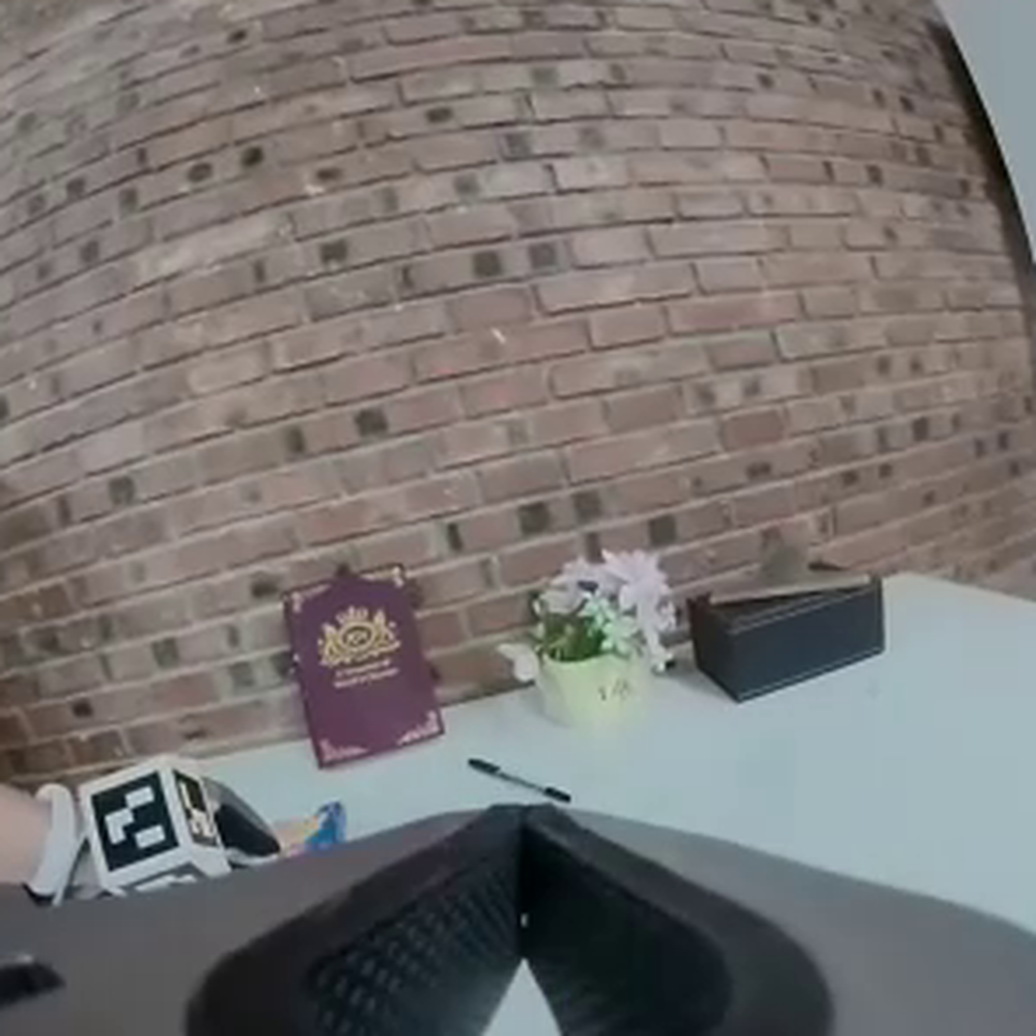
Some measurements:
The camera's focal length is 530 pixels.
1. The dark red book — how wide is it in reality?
6.2 inches
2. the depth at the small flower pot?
22.5 inches
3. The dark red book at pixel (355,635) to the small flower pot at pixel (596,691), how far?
11.6 inches
